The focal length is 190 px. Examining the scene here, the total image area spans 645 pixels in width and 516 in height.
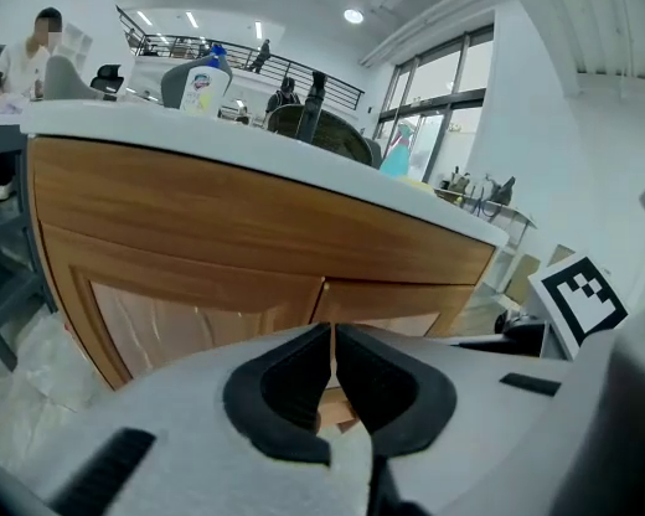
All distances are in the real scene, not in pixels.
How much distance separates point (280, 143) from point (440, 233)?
176 millimetres

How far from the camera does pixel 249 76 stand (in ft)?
11.32

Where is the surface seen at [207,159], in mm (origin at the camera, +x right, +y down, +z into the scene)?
(-73, -59, 97)

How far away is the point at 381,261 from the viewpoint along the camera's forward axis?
17.1cm

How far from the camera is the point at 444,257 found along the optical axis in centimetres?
19.8

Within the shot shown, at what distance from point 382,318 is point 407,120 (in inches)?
195.17

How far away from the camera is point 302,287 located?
0.16m

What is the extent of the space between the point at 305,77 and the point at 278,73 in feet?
2.66

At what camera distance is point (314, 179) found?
0.388ft

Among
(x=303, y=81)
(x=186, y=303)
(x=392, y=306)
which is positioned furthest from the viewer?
(x=303, y=81)

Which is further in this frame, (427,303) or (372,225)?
(427,303)

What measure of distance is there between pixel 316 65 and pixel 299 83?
0.82 metres

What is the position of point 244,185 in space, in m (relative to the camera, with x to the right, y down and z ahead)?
(-0.050, -0.045, 0.109)

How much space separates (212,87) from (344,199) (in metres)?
0.40

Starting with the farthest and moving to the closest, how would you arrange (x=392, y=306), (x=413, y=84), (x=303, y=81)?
(x=303, y=81), (x=413, y=84), (x=392, y=306)

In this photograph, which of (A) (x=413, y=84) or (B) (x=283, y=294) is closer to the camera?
(B) (x=283, y=294)

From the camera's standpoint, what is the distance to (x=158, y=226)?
0.11 meters

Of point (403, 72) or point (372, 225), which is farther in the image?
point (403, 72)

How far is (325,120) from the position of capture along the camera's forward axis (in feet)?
1.86

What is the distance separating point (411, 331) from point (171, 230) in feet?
0.98

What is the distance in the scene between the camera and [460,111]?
2199 mm

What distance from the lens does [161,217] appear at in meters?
0.10

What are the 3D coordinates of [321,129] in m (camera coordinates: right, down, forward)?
(-0.006, -0.473, 0.593)
